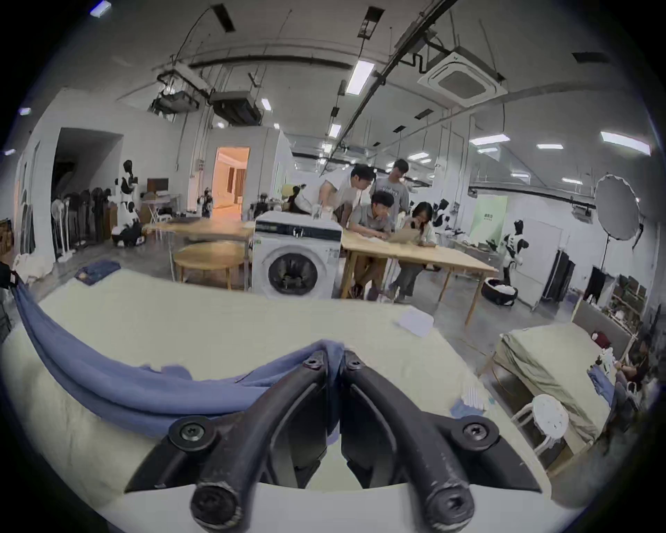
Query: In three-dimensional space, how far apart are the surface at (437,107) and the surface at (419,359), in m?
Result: 7.75 metres
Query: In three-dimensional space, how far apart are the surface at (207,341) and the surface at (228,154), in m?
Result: 6.58 metres
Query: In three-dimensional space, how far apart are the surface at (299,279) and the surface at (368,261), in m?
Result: 1.02 metres
